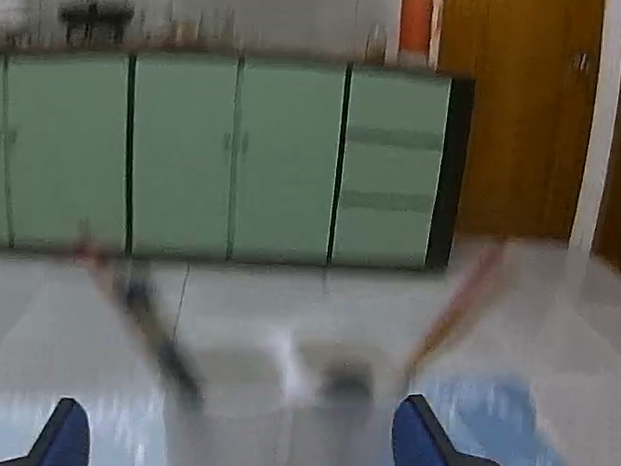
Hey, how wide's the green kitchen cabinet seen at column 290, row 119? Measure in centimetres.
About 35.1 cm, judging by the image.
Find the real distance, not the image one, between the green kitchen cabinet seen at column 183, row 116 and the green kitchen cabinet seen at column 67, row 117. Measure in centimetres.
Around 41.5 cm, point to point.
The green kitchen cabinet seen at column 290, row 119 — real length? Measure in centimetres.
Best guess, 69.8 cm.
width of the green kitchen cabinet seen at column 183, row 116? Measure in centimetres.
It measures about 35.6 cm.
